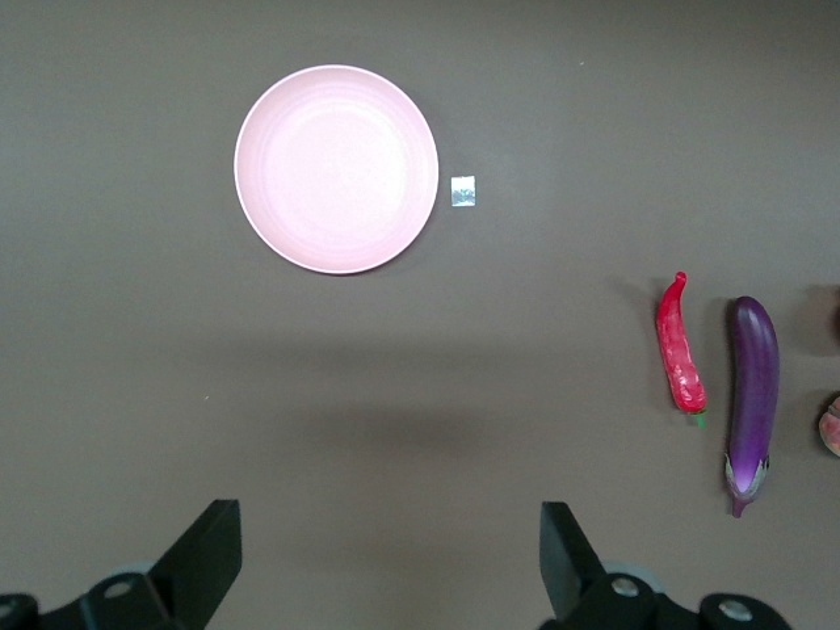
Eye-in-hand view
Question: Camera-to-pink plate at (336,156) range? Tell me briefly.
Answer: Roughly 513 mm.

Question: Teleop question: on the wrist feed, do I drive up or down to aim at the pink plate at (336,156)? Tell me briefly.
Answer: Up in the wrist-cam view.

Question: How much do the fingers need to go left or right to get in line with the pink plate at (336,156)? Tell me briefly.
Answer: Approximately 79 mm to the left.

